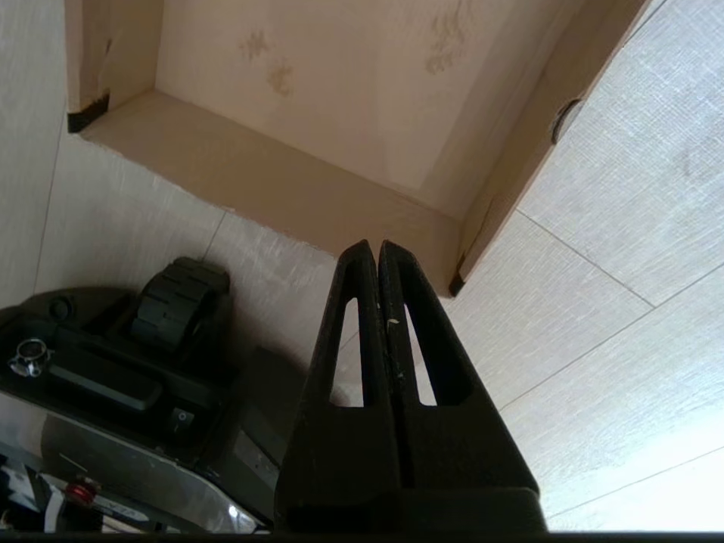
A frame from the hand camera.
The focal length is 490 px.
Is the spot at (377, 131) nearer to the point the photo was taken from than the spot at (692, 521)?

Yes.

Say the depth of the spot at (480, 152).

Around 41.9 centimetres.

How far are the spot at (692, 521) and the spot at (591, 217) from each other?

Around 46.8 centimetres.

